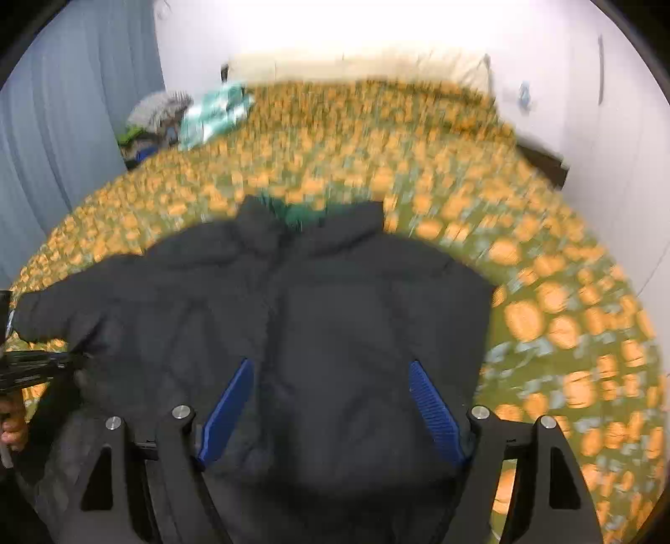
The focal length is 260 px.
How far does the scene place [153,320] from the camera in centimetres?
24.6

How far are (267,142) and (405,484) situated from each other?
3.251ft

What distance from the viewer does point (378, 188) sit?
45.7 cm

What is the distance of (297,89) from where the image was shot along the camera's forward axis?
1.079 m

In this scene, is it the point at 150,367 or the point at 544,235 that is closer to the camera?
the point at 150,367

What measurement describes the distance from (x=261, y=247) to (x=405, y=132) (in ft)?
2.543

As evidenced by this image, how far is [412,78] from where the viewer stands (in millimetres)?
947

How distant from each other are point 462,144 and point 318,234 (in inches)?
29.07

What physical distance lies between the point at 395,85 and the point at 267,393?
1384 millimetres

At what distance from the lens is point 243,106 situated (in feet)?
3.640

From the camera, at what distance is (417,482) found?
0.125 meters

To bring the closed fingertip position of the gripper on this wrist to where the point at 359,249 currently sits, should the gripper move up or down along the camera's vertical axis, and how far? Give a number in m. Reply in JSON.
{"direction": "up", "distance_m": 0.079}

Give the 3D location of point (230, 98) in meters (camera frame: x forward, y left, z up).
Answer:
(1.054, 0.560, 1.054)

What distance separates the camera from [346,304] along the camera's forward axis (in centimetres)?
23.9

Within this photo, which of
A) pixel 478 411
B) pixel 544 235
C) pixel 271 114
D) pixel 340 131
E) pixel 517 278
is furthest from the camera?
pixel 271 114

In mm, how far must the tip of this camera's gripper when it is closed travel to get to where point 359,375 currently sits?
71

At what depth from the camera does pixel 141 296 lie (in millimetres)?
273

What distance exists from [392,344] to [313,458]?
111 millimetres

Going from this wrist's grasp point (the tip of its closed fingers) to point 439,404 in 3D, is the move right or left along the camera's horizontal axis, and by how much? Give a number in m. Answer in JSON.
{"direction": "right", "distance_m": 0.036}

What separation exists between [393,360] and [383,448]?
73 mm

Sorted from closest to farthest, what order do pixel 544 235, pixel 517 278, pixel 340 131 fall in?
1. pixel 517 278
2. pixel 544 235
3. pixel 340 131

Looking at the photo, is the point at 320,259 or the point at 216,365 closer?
the point at 216,365

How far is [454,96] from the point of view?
885 millimetres

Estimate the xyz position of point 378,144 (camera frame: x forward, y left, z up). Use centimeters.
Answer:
(70.2, -14.9, 44.8)

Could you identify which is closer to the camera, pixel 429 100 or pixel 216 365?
pixel 216 365

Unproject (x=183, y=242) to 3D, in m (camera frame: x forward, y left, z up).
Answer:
(0.339, 0.224, 0.067)

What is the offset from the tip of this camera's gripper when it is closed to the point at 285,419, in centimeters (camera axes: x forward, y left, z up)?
(3.0, 3.2, -5.5)
